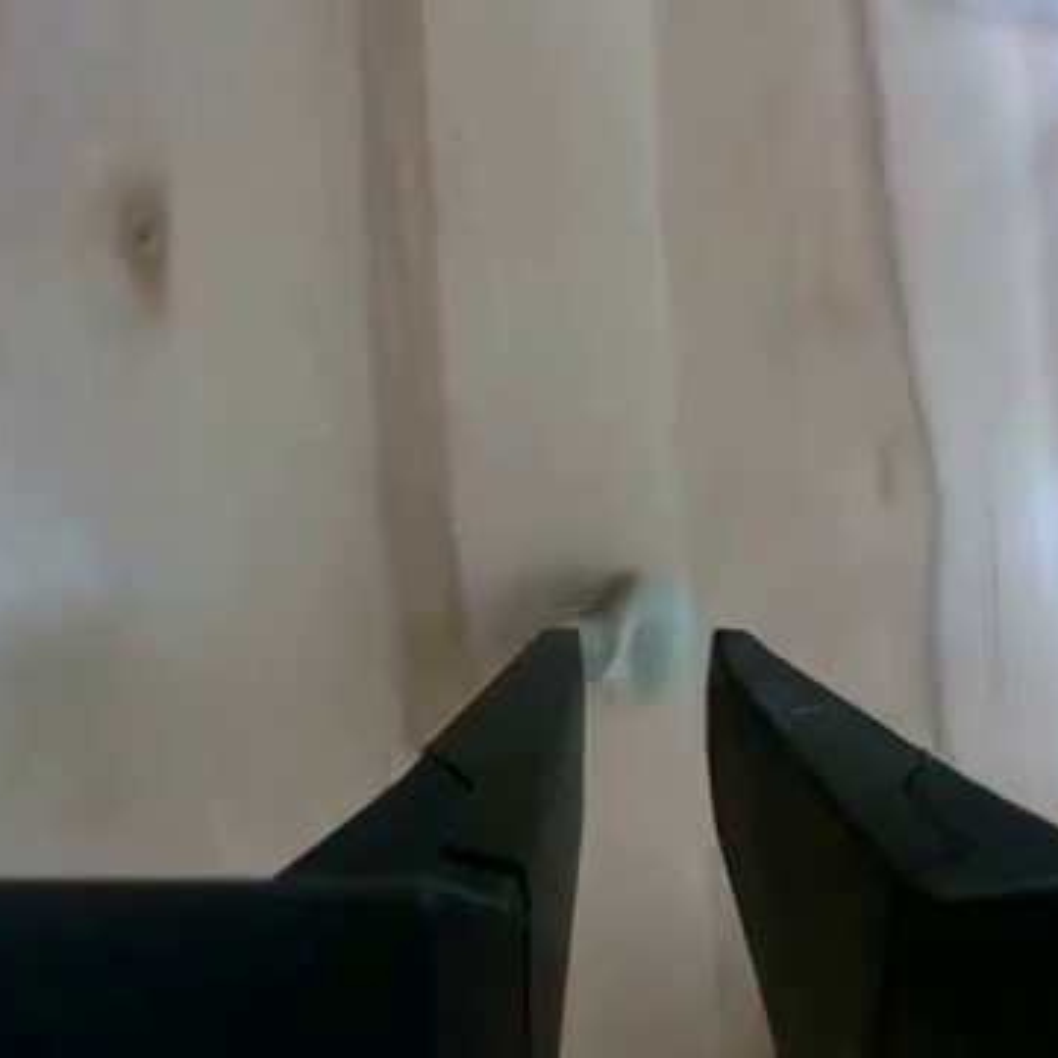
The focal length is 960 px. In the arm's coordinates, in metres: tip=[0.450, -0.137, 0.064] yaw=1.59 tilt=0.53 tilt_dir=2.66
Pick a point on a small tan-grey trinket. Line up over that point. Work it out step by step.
Small tan-grey trinket: at (642, 636)
Going straight down, the gripper lands at: (535, 660)
Gap right in the picture: about 0.014 m
Gap up in the picture: about 0.005 m
Picture right, in the arm's axes = (cos(yaw), sin(yaw)) = (cos(1.59), sin(1.59)) = (-0.019, 1.000)
Picture up, in the arm's axes = (-sin(yaw), cos(yaw)) = (-1.000, -0.019)
Move = gap right * picture right + gap up * picture up = 0.014 * (-0.019, 1.000) + 0.005 * (-1.000, -0.019) = (-0.005, 0.014) m
Target = tip + move = (0.450, -0.137) + (-0.005, 0.014) = (0.445, -0.123) m
Distance to move = sqrt((-0.005)^2 + 0.014^2) = 0.015 m
Lined up before the move (within 0.02 m)? 0.015 < 0.02, so yes
